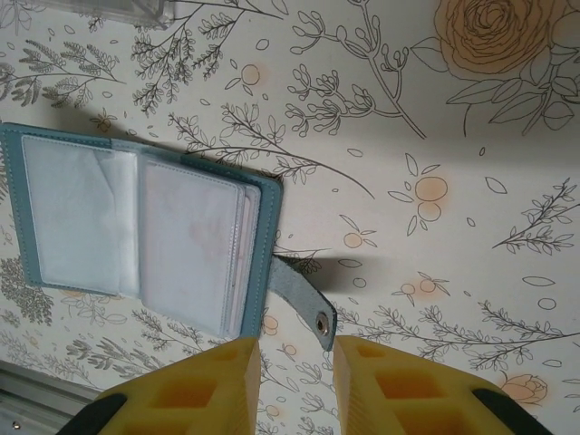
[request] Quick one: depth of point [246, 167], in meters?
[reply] 0.18 m
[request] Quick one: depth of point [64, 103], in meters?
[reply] 0.20 m
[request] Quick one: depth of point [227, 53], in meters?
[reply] 0.16 m
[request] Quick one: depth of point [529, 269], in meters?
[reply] 0.15 m
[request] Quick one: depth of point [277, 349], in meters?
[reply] 0.21 m
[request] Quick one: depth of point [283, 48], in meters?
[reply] 0.15 m
